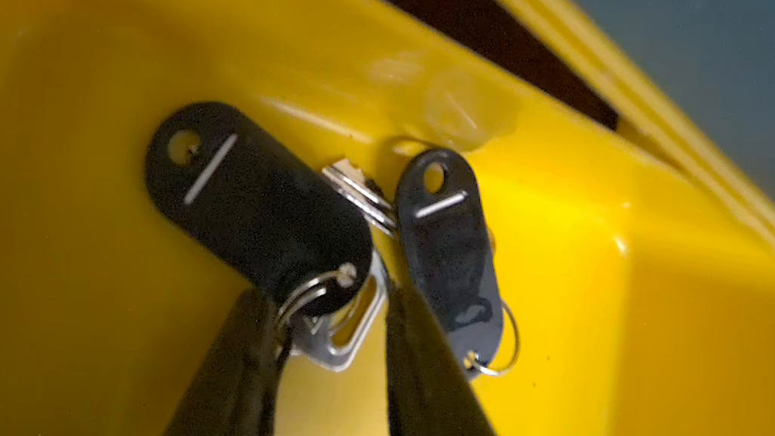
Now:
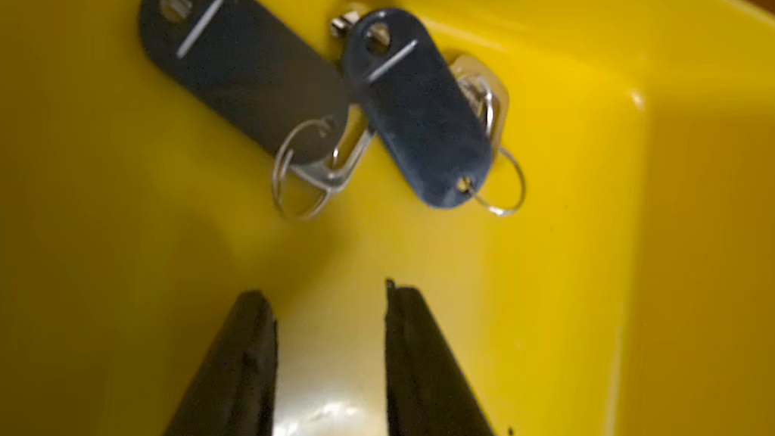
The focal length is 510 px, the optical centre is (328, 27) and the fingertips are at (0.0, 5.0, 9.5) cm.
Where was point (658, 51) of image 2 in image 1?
[642, 205]
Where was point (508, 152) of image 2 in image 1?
[507, 307]
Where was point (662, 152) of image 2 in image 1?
[643, 300]
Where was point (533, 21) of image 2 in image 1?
[526, 167]
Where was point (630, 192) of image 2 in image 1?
[613, 342]
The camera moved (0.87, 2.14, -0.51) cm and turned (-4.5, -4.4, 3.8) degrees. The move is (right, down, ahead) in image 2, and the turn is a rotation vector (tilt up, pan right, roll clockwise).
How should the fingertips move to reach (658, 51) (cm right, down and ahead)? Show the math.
In image 1: (642, 205)
Lens distortion: small, but non-square pixels can throw off triangulation
Depth by eye ≈ 12.6 cm
Right of the camera = (x - centre x) × depth / focal length = (658 - 328) × 12.6 / 510 = 8.2 cm
Down from the camera = (y - centre y) × depth / focal length = (51 - 27) × 12.6 / 510 = 0.6 cm
Offset = (right, down, depth) - fingertips = (8.2, 0.6, 12.6) - (0.0, 5.0, 9.5) = (8.2, -4.4, 3.1) cm
If I closed now, would that point be between the fingertips? no
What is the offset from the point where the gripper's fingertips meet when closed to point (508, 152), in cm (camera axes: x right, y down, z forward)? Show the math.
In image 1: (507, 307)
Lens distortion: small, but non-square pixels can throw off triangulation
Depth by eye ≈ 13.6 cm
Right of the camera ≈ 4.8 cm
Down from the camera ≈ 3.1 cm
Offset = (right, down, depth) - fingertips = (4.8, 3.1, 13.6) - (0.0, 5.0, 9.5) = (4.8, -1.9, 4.1) cm
If I closed now, would that point be between the fingertips? no
